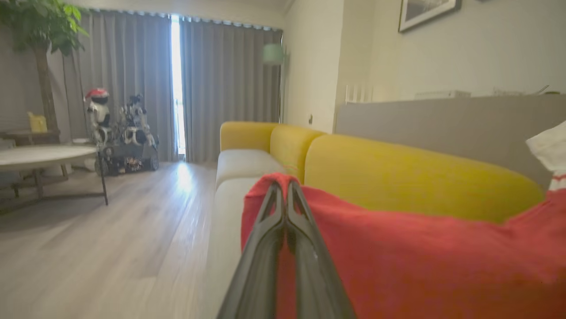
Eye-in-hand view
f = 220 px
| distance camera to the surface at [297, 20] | 2.67 m |
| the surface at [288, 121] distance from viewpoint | 3.04 m |
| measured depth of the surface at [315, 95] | 2.15 m |
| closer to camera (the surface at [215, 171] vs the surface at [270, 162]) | The surface at [270, 162] |
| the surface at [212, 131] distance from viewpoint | 3.46 m |
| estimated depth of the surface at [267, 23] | 3.26 m |
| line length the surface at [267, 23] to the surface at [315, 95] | 1.95 m |
